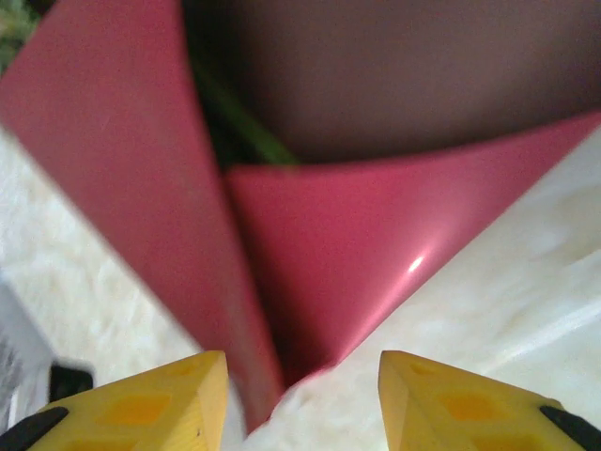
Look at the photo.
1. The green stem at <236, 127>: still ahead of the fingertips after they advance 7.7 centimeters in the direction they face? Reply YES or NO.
YES
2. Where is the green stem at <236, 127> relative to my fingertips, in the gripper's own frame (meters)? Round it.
left by 0.04 meters, then up by 0.03 meters, then forward by 0.16 meters
